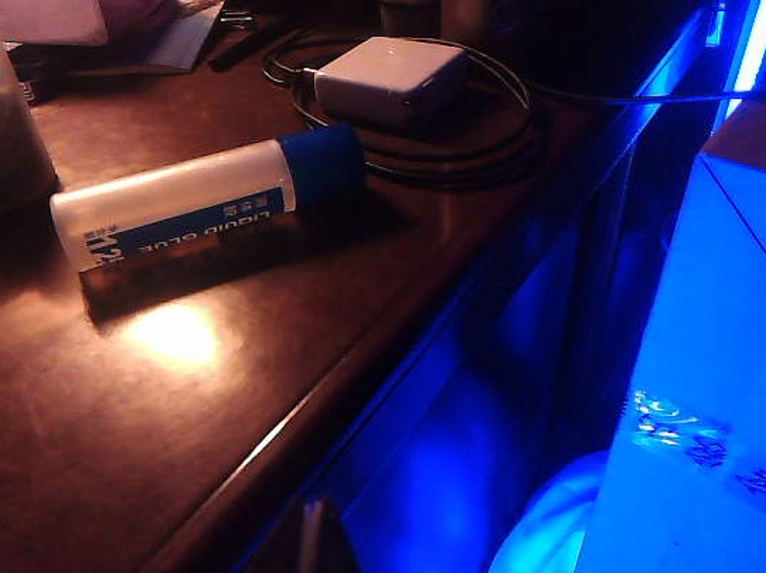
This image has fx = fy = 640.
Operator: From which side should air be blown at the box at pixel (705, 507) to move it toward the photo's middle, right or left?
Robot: right
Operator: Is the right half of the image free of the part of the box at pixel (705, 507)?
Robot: no
